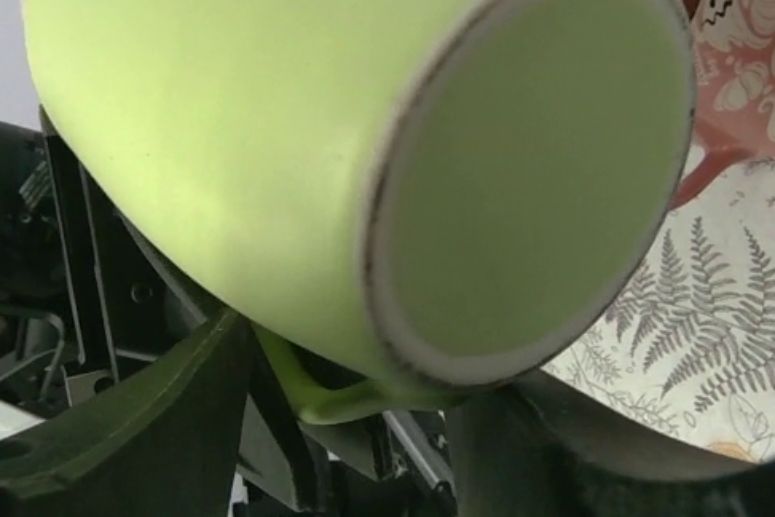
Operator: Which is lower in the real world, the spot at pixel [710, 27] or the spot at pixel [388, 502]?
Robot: the spot at pixel [388, 502]
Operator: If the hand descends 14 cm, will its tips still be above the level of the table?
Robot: yep
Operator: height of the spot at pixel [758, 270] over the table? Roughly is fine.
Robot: 0 cm
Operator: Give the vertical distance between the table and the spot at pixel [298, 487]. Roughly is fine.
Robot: 27 cm
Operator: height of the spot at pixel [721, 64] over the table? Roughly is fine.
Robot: 9 cm
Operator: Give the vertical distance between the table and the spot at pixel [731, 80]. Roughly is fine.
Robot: 8 cm
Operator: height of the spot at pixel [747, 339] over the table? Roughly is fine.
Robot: 0 cm
